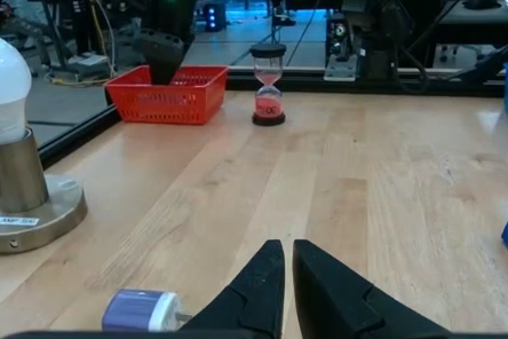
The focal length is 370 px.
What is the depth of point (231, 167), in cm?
39.9
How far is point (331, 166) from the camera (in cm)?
39.0
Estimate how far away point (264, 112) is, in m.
0.497
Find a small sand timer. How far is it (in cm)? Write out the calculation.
Pixel: (268, 52)
Opposite edges: (268, 44), (268, 125)
Apparent size = 125 − 44 = 81 px
Actual size ≈ 10.2 cm
Distance from the camera = focal length × actual size ÷ apparent size = 370 × 10.2 ÷ 81 = 46.6 cm
